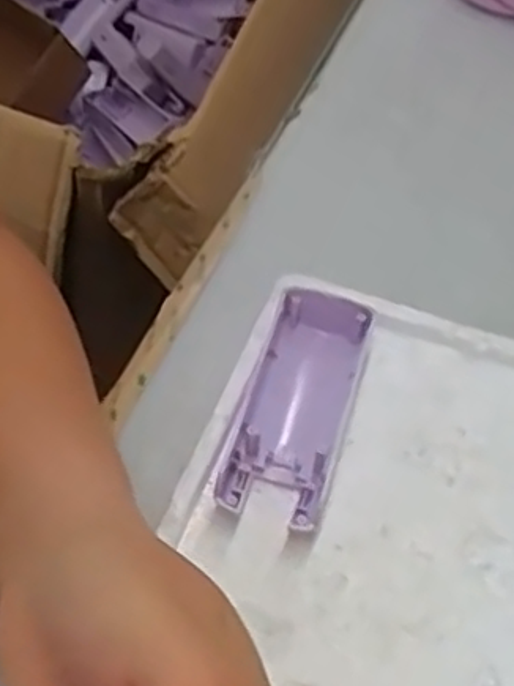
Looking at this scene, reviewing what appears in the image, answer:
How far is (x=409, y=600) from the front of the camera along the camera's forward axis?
0.351 metres

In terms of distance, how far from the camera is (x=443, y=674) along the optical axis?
0.331 meters

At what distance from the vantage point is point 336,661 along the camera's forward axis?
1.096ft

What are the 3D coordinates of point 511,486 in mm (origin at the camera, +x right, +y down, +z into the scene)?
(110, 62, 382)

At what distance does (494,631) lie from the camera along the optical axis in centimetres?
34.2

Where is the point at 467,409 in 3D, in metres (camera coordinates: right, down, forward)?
(0.096, 0.030, 0.406)

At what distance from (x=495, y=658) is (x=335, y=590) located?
6.7cm

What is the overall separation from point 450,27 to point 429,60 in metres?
0.042

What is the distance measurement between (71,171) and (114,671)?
0.360m

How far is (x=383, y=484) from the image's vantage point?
0.382 metres

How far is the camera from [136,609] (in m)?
0.231

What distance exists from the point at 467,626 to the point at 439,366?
0.125m

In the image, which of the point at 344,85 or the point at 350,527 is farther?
the point at 344,85

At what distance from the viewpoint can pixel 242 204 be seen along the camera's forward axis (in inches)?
19.85

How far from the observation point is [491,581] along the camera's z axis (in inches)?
13.97

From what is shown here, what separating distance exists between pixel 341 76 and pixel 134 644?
1.400ft

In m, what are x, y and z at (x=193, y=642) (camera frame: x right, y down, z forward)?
(-0.016, 0.077, 0.227)

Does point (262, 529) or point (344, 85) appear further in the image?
point (344, 85)

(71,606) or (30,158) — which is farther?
(30,158)

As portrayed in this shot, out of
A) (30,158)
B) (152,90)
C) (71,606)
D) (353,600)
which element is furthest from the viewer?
(152,90)

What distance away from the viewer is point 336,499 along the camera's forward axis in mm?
376

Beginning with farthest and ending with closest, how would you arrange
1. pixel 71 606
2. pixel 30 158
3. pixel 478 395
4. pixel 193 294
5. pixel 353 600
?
1. pixel 30 158
2. pixel 193 294
3. pixel 478 395
4. pixel 353 600
5. pixel 71 606

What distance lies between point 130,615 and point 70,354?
0.165 metres
